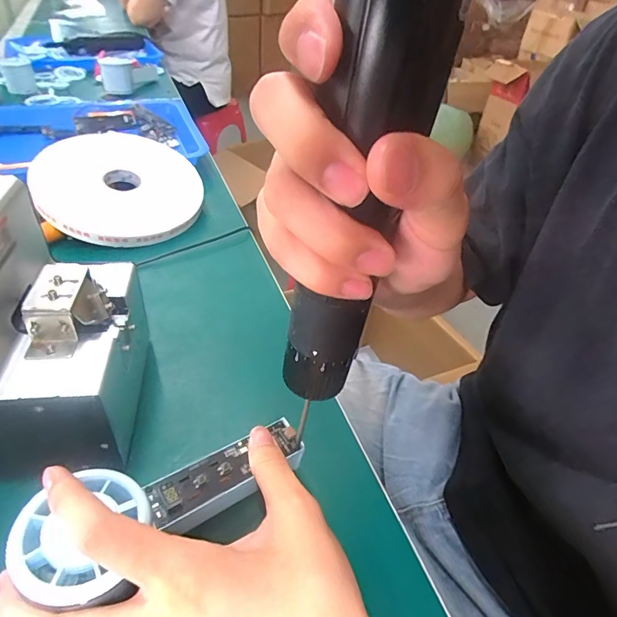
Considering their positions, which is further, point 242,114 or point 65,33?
point 242,114

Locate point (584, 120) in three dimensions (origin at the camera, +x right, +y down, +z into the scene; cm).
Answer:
(17.2, -11.7, 26.8)

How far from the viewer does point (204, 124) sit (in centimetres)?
179.6

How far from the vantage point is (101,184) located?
1.601 ft

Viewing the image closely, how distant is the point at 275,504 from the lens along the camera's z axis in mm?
214

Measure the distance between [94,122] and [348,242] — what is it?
0.720 meters

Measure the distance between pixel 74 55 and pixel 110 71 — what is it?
255mm

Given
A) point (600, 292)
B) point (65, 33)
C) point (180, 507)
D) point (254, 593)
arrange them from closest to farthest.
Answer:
point (254, 593)
point (180, 507)
point (600, 292)
point (65, 33)

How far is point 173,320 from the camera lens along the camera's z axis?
387 mm

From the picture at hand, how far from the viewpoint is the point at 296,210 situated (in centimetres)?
14.4

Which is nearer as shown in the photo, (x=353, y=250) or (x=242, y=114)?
(x=353, y=250)

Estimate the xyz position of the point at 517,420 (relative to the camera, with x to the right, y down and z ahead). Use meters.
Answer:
(0.166, 0.089, 0.341)

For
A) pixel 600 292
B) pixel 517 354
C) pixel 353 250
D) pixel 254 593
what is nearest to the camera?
pixel 353 250

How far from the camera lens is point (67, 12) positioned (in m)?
1.528

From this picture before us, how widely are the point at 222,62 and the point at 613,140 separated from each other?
69.29 inches

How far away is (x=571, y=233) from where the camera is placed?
28.0cm

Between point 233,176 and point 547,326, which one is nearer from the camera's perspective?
point 547,326

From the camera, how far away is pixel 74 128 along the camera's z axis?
69.3 centimetres

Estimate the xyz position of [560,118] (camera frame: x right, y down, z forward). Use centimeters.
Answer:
(16.6, -12.5, 28.4)

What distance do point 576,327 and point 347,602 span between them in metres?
0.211

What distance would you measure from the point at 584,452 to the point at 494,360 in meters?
0.123

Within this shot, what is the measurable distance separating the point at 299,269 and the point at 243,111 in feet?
6.101

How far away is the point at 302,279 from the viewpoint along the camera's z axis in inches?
6.32
